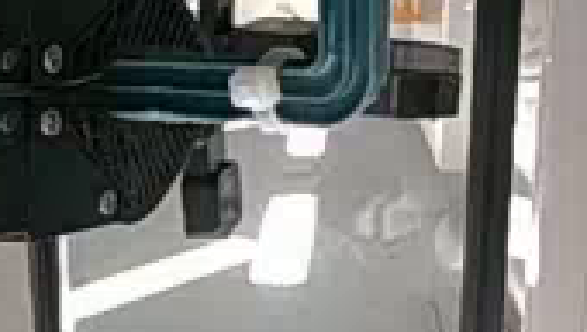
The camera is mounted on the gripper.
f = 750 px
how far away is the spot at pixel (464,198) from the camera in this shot around 68.8 centimeters
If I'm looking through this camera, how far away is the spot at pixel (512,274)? around 70.1 centimeters
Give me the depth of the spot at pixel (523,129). around 66.3 centimeters
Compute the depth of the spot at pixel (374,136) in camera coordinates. around 71.5 centimeters
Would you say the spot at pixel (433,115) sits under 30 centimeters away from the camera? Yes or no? no
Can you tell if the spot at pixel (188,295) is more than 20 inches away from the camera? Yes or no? yes
